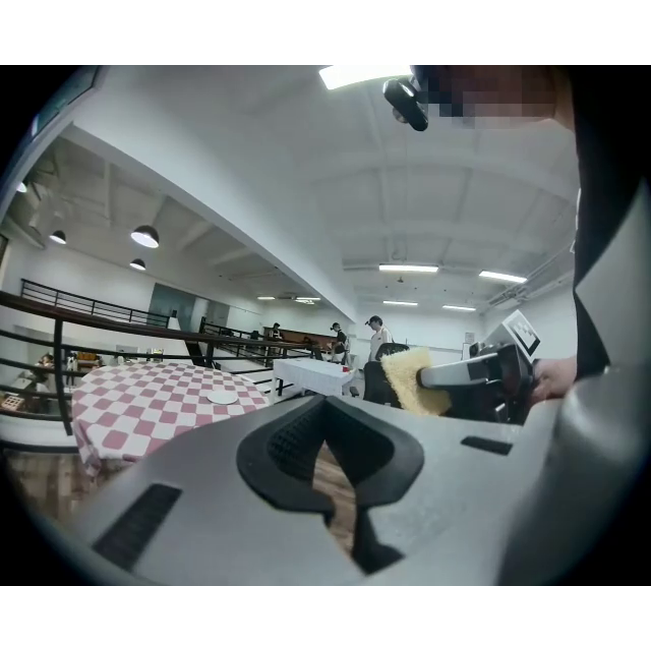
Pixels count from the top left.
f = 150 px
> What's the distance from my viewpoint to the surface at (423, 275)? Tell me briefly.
Looks like 411 cm.
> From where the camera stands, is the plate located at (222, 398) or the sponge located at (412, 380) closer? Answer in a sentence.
The sponge is in front.
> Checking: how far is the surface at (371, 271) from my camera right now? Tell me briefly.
464 cm.
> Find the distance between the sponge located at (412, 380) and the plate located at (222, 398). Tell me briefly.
Just about 83 cm.
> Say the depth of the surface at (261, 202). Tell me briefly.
Estimated at 156 cm.
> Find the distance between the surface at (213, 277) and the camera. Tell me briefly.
Around 559 cm.
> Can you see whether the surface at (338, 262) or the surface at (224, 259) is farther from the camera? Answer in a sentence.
That would be the surface at (224, 259).
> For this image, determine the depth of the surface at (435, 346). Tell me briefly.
Maybe 531 cm.
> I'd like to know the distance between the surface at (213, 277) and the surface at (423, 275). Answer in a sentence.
I'd say 793 cm.
